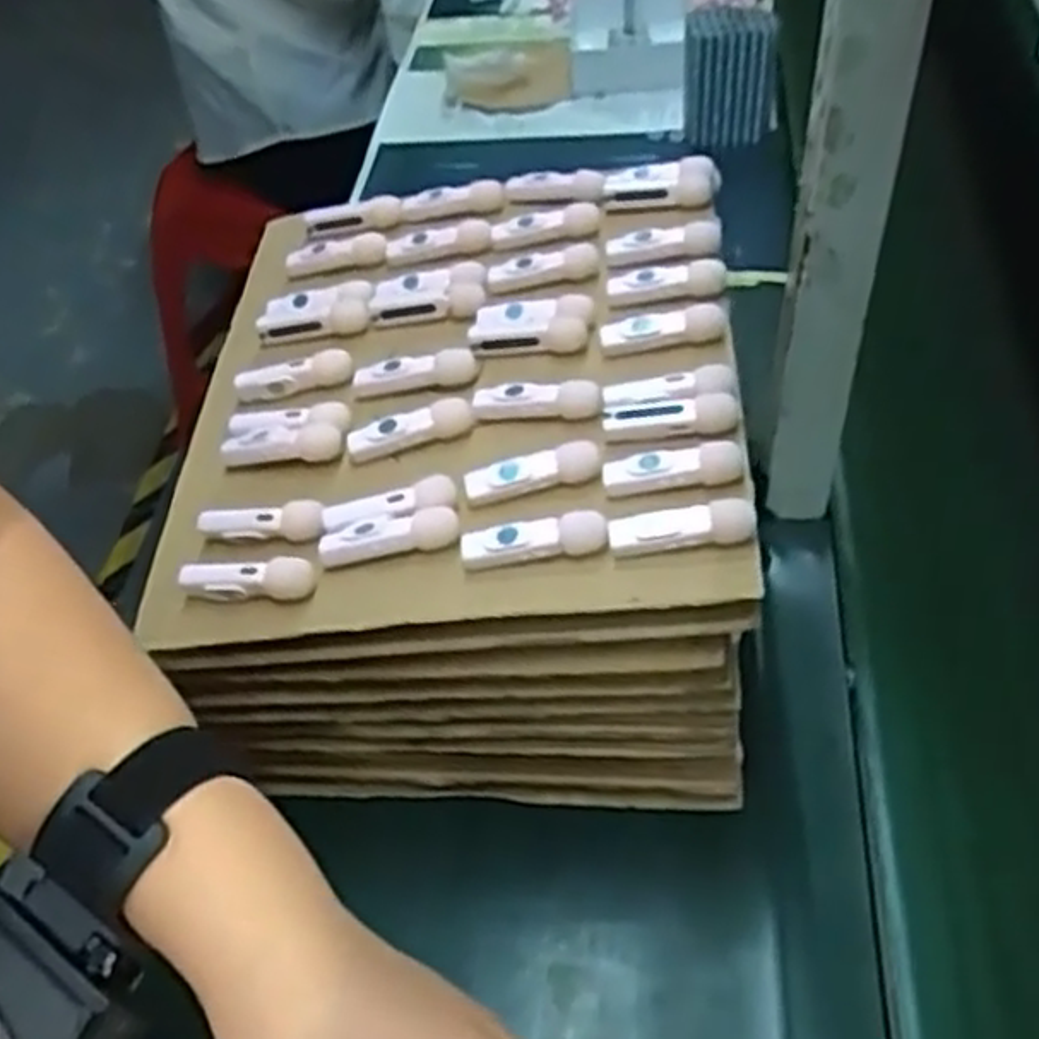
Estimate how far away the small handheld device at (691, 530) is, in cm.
50.4
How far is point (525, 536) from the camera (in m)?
0.509
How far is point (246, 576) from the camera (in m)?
0.525
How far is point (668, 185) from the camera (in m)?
0.678
